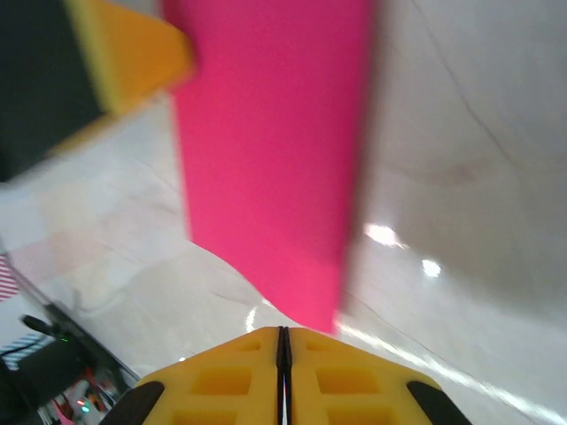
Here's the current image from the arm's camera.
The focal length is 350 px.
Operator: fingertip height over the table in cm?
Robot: 3.9
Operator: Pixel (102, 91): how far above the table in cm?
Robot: 3.9
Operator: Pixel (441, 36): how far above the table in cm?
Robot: 0.0
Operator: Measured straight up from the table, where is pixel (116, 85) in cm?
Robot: 3.5
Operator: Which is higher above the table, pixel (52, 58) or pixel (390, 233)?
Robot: pixel (52, 58)
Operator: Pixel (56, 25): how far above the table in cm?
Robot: 4.5
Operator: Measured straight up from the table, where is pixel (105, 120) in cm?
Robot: 4.0
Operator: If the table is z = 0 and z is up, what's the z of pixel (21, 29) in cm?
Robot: 5.2
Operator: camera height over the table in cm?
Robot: 9.2
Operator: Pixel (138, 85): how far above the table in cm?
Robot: 2.8
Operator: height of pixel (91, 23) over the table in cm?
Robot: 3.7
